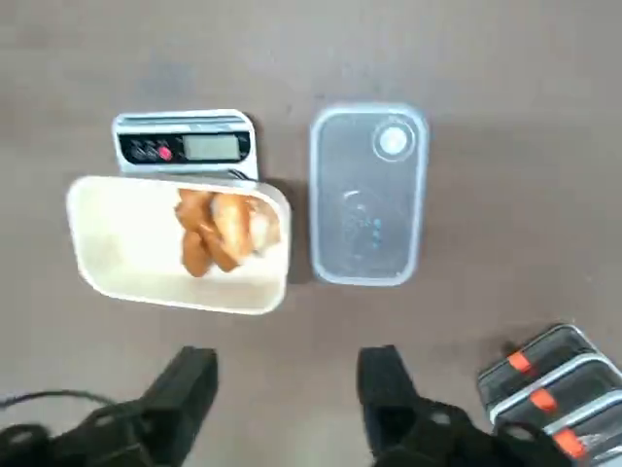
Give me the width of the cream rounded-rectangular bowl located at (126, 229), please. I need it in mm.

About 121 millimeters

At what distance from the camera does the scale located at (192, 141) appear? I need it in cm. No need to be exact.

About 37 centimeters

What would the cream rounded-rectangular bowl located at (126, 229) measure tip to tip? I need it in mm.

About 200 millimeters

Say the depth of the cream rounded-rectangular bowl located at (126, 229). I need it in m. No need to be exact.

About 0.40 meters

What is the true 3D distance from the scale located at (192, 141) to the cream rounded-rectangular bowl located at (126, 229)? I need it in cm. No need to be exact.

About 12 centimeters

